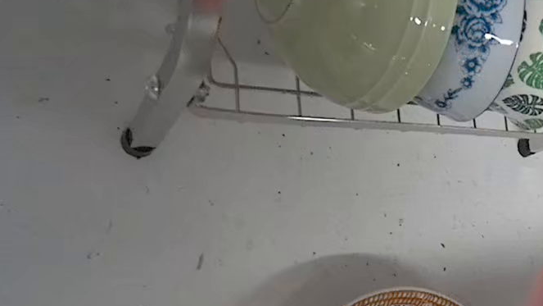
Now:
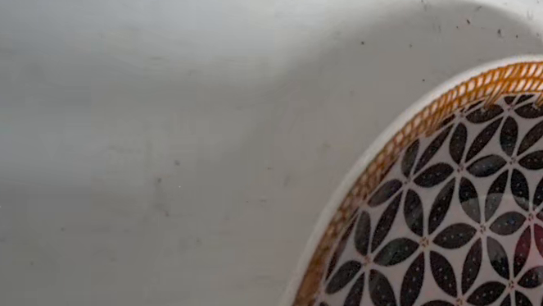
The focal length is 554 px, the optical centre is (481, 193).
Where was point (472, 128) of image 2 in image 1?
out of view
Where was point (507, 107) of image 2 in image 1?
out of view
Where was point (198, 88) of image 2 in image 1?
out of view
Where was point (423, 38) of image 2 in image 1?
[318, 284]
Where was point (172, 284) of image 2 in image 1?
out of view
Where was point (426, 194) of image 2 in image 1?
out of view
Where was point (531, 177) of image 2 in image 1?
out of view
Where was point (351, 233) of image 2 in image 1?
out of view
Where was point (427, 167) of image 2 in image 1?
out of view
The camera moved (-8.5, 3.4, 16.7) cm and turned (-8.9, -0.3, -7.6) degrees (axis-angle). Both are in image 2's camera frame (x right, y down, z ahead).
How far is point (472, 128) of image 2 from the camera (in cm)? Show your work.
Same point in image 1: out of view, so can't triangulate
Depth ≈ 17.9 cm
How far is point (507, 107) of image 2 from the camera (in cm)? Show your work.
Same point in image 1: out of view, so can't triangulate
Depth ≈ 18.4 cm
